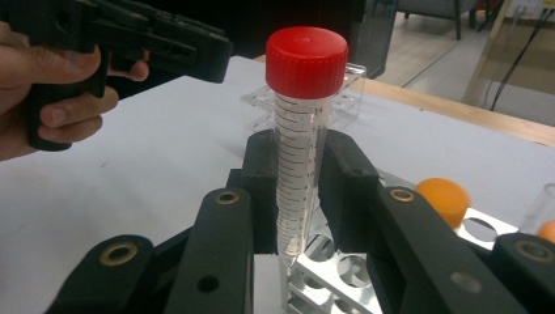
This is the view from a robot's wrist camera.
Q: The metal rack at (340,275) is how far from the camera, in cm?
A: Roughly 15.3 cm.
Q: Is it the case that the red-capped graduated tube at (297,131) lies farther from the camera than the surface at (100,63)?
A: No.
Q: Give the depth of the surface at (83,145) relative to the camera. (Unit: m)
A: Roughly 0.372 m.
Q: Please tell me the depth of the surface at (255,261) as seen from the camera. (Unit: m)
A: Roughly 0.239 m.
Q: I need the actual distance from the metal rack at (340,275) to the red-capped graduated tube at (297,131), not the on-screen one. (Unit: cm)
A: Roughly 10.7 cm.
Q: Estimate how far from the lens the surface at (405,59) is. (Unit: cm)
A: Roughly 249.5 cm.
